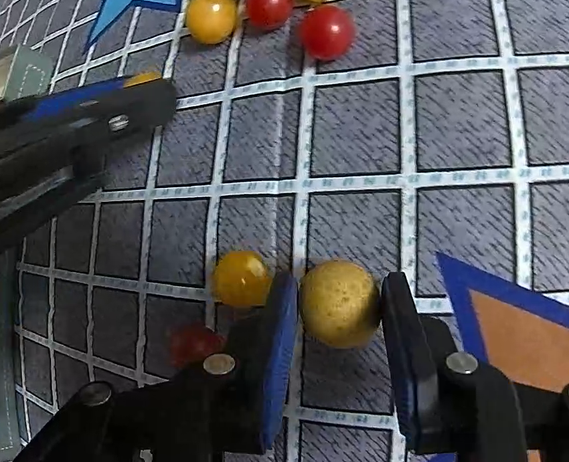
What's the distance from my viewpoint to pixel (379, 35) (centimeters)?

Maybe 14.6 cm.

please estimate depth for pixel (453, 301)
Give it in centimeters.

I'd estimate 12.5 cm.

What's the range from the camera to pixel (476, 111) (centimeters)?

About 12.7 cm.

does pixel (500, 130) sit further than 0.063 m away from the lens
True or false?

true

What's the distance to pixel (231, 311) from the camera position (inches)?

I'd say 6.3 in.

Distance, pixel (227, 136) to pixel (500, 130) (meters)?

I'd say 0.108 m.

